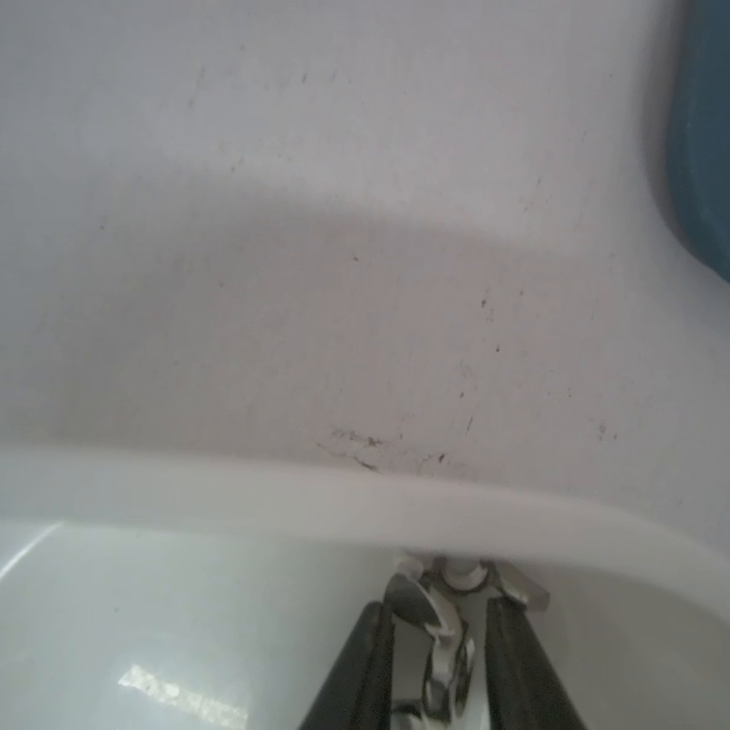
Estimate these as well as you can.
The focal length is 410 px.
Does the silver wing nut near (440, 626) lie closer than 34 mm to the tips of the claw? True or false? True
